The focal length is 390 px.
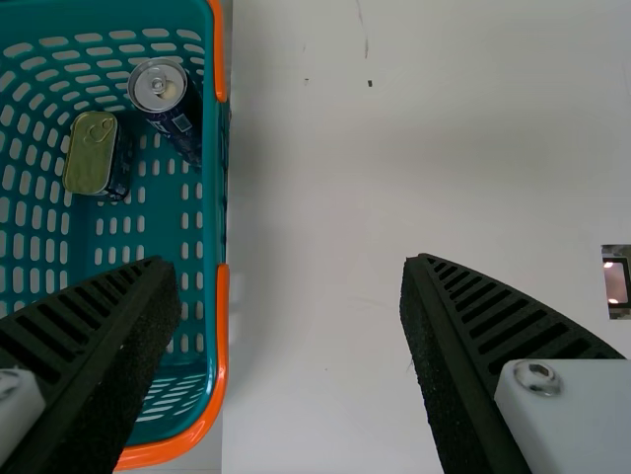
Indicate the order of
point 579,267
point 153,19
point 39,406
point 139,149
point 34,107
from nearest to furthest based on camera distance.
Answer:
point 39,406 → point 579,267 → point 153,19 → point 34,107 → point 139,149

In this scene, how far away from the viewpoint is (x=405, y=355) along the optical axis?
306 mm

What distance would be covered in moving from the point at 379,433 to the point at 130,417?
0.838 feet

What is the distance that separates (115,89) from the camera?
0.44 meters

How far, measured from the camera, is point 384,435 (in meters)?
0.30

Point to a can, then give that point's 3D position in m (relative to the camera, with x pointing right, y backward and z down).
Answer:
(162, 93), at (-0.137, -0.341, -0.123)

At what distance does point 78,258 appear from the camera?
1.500 ft

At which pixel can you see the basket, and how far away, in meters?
[219,197], 0.285 meters

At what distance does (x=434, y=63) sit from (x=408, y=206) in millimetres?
138

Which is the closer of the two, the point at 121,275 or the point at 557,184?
the point at 121,275

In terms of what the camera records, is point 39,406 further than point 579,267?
No

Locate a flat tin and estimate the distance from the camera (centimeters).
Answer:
[91,156], 44.2 centimeters

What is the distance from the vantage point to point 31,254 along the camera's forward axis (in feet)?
1.31

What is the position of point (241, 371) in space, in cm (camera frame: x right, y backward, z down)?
(-6.0, -31.0, 11.3)

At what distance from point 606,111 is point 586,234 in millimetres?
115

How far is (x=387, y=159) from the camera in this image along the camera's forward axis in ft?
1.10

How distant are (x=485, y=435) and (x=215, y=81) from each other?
28.3 centimetres

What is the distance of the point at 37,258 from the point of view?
1.333 feet

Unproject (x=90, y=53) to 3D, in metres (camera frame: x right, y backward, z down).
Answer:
(-0.231, -0.391, -0.182)

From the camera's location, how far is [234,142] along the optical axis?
1.130 ft
